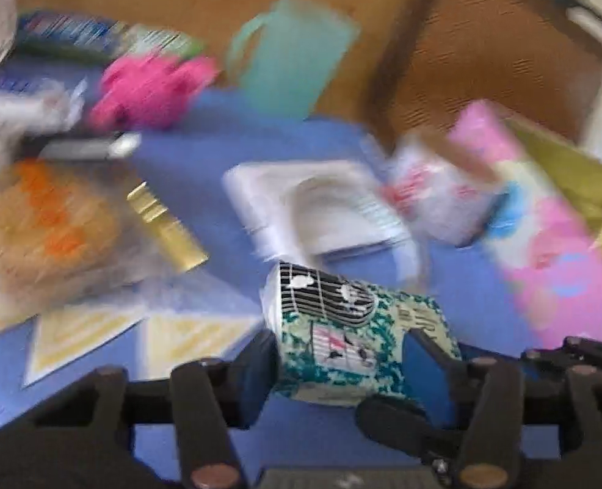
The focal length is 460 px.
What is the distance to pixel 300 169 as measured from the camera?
11.60 inches

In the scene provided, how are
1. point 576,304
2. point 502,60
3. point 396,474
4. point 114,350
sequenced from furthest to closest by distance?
1. point 502,60
2. point 576,304
3. point 114,350
4. point 396,474

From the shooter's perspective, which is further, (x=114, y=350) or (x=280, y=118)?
(x=280, y=118)

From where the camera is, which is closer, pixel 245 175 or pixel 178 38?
pixel 245 175

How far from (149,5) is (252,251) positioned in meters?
0.343

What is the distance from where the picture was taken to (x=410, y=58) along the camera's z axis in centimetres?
48.4

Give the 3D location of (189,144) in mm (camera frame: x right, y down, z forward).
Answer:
(-83, -73, 324)

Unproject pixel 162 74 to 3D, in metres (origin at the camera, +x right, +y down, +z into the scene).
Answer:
(-0.100, -0.118, 0.292)

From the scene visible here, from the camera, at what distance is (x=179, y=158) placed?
0.305 metres

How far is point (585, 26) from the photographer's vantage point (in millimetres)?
498

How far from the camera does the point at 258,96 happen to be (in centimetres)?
41.9

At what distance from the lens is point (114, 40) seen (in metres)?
0.381

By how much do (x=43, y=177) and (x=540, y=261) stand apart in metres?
0.295

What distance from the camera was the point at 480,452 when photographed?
0.204 feet

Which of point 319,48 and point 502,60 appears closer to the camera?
point 319,48

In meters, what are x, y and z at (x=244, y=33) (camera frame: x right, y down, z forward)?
(-0.056, -0.194, 0.387)

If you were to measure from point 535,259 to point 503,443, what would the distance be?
0.244 m

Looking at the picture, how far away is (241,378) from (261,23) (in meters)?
0.364

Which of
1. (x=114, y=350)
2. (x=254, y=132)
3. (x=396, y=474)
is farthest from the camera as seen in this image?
(x=254, y=132)

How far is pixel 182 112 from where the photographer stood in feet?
1.039

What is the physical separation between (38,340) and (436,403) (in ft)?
0.513

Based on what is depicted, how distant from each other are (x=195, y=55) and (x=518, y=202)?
1.074 feet

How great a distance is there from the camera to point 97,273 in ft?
0.596
